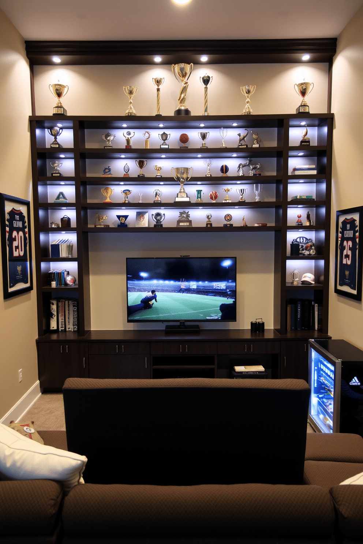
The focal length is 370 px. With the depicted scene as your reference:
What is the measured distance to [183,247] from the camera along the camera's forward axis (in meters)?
4.24

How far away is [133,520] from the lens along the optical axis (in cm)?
108

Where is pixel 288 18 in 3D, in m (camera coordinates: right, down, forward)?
(0.98, -2.33, 3.39)

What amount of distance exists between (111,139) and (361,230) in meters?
2.67

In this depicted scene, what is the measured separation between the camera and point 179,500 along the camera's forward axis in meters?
1.10

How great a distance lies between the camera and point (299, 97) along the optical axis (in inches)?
160

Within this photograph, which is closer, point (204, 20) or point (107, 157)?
point (204, 20)

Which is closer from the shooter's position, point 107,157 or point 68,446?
point 68,446

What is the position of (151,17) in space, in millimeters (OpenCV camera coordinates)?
(-274, -2310, 3338)

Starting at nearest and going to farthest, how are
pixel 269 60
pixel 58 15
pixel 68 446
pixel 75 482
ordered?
pixel 75 482, pixel 68 446, pixel 58 15, pixel 269 60

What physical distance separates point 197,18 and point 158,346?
3.16 m

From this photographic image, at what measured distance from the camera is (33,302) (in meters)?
3.82

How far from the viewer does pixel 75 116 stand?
150 inches

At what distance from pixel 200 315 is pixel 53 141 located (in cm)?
247

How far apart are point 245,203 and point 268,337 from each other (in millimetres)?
1424

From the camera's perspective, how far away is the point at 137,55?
149 inches

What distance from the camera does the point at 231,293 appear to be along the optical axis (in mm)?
4109

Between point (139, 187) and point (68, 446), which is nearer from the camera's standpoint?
point (68, 446)

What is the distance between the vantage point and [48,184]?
13.3 ft

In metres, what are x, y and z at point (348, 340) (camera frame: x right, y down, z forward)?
(1.58, 0.64, 3.47)

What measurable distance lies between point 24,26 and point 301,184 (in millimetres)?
3198

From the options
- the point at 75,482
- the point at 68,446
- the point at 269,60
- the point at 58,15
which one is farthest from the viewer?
the point at 269,60

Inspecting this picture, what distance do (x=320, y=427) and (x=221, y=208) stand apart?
240 cm
